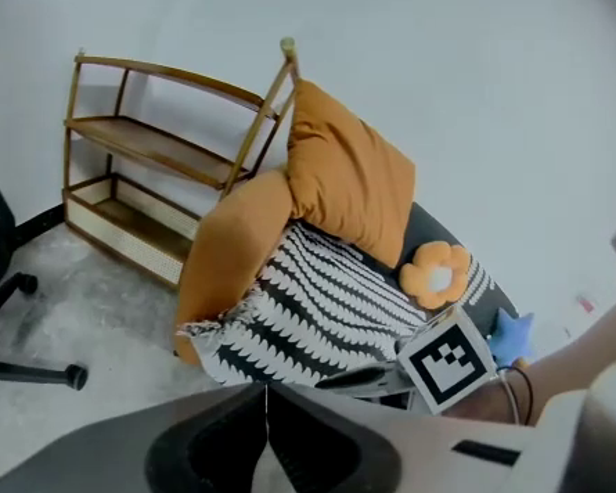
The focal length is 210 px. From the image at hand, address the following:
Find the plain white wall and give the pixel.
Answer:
(229, 13)

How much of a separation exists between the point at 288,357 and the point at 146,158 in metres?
0.584

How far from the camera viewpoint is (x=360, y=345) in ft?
1.246

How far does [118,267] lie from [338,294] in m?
0.774

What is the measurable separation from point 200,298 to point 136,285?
0.540 m

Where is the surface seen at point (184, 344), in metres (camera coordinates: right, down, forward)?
(-0.233, 0.186, 0.325)

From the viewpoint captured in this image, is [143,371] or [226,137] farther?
[226,137]

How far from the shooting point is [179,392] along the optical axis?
0.411 meters

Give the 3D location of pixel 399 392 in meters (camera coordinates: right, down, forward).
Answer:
(0.090, 0.128, 0.162)

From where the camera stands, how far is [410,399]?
0.505ft

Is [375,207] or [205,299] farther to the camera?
[375,207]

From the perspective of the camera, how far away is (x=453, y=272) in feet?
2.711

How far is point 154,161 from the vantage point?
1.433 ft

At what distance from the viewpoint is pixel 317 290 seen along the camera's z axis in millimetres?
467

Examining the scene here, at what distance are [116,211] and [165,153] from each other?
1.492 ft

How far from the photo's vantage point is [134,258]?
570 millimetres

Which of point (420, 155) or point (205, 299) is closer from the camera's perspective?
point (205, 299)

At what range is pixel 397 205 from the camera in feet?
2.200
